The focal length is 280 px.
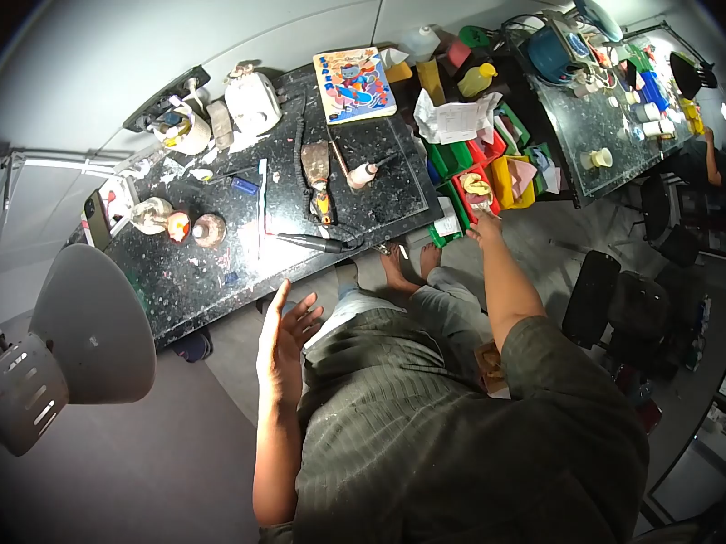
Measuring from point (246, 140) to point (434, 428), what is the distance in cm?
65.7

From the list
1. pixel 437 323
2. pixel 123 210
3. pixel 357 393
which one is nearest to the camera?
pixel 357 393

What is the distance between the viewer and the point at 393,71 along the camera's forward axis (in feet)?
2.03

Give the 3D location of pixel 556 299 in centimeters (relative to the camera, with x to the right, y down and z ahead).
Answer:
(127.5, 16.5, 151.5)

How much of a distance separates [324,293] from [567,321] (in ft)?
3.92

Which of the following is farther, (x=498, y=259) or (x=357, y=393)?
(x=498, y=259)

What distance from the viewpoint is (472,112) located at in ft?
1.89

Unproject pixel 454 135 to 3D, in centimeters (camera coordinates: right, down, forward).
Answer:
(24.4, -37.4, 66.6)

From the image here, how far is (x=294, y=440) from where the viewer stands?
1.059 ft

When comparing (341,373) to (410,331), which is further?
(410,331)

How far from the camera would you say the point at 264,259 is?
61.1 cm

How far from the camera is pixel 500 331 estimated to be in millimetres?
408

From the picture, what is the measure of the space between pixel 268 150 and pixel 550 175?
0.82 metres

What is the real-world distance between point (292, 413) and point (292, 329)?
0.12 m

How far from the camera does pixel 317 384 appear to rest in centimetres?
40.0

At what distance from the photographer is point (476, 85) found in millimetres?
604

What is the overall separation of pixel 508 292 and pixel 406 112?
58.0 centimetres

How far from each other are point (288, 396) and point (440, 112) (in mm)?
670

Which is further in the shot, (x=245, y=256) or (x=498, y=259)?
(x=245, y=256)

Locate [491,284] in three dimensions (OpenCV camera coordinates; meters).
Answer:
(0.248, 0.021, 0.500)

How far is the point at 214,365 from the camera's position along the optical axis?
1.36m

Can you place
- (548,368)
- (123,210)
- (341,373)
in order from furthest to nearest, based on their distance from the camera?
(123,210), (341,373), (548,368)

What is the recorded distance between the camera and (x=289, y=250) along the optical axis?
0.62 meters
